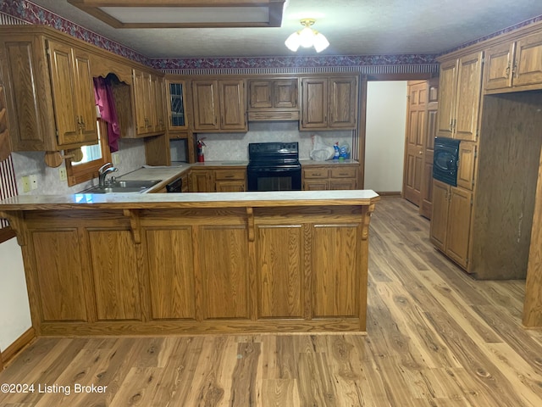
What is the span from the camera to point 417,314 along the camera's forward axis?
3.15 m

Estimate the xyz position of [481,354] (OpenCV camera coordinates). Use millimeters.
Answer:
(1375, 987, 2602)

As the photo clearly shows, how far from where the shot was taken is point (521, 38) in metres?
2.98

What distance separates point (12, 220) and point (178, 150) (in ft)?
11.7

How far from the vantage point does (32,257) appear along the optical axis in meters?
2.78

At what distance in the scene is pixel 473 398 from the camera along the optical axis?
2199 mm

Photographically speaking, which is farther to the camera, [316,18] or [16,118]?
[316,18]

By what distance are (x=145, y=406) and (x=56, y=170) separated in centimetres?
200

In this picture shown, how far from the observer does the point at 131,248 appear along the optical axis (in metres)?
2.77

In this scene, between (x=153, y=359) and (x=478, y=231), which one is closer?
(x=153, y=359)

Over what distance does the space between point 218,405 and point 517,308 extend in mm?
2527

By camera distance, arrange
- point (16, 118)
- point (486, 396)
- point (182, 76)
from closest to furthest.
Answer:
point (486, 396) < point (16, 118) < point (182, 76)

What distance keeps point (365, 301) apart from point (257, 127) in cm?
377

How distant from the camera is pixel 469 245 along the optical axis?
12.4 feet

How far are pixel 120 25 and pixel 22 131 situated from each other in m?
0.98

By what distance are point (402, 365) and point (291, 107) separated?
3926 millimetres

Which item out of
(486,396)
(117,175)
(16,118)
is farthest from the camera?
(117,175)

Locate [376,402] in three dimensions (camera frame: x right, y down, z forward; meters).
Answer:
(0.58, 1.08, 2.18)

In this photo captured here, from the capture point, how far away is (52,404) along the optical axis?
7.24 ft

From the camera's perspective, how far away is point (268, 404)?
7.16 ft

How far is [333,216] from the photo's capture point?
2.72m

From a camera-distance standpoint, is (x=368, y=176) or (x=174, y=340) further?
(x=368, y=176)

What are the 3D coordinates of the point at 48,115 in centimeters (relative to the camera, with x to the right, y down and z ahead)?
(-146, -57, 261)
